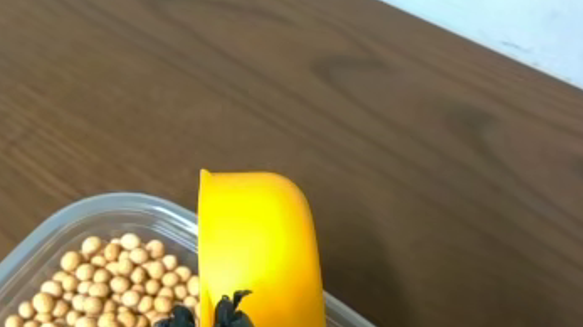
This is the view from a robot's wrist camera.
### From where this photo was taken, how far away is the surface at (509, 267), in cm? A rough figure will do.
~31 centimeters

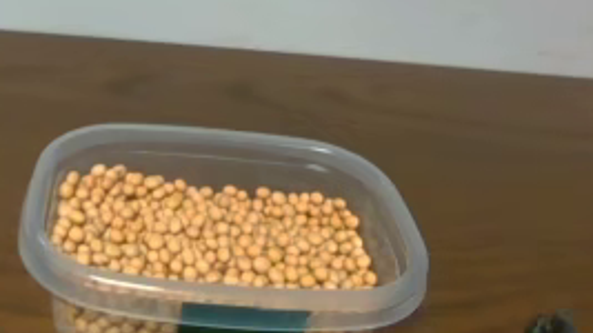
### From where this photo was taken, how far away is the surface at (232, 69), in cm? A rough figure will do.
~59 centimeters

